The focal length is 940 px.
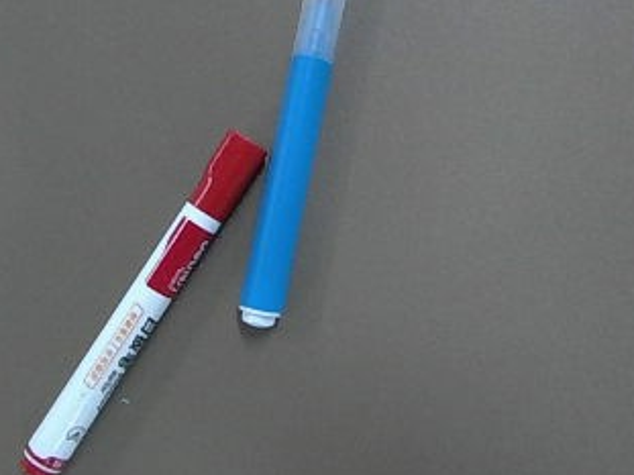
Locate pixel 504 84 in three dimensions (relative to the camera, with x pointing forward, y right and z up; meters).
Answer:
(0.341, 0.068, 0.055)

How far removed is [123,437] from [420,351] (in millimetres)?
113

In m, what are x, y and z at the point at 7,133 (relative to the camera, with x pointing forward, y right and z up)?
(0.352, -0.118, 0.040)

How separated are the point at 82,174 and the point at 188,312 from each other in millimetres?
66

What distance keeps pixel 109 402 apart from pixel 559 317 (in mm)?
166

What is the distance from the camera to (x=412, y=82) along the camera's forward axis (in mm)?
343

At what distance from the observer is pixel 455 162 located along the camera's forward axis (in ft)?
1.121

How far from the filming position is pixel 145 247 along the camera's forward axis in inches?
13.73

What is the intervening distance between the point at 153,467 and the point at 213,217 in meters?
0.094

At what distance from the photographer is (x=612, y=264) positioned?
1.108 ft

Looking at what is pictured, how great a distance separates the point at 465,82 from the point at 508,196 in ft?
0.145

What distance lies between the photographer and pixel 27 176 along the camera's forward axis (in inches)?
13.85

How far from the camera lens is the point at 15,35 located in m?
0.353

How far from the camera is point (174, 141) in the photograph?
34.8 cm

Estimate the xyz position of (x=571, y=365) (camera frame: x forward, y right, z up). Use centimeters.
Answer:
(33.8, 8.9, -4.5)

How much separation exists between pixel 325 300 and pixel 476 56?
4.11 inches

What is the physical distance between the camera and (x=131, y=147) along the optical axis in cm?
34.9

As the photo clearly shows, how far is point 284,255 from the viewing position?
33.7 cm
